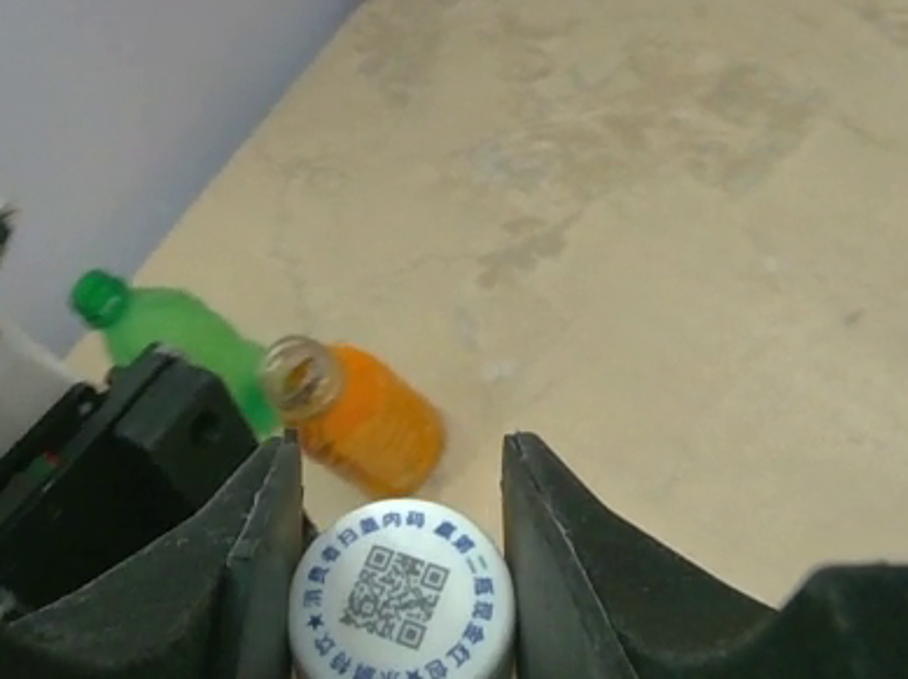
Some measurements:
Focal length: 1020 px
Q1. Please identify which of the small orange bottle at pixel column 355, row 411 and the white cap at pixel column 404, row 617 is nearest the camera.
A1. Should be the white cap.

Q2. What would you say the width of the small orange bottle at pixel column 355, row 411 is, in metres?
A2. 0.060m, roughly.

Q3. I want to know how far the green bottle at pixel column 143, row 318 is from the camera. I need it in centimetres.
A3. Maybe 55.4cm.

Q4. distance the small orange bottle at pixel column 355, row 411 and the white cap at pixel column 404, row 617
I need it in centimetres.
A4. About 41.4cm apart.

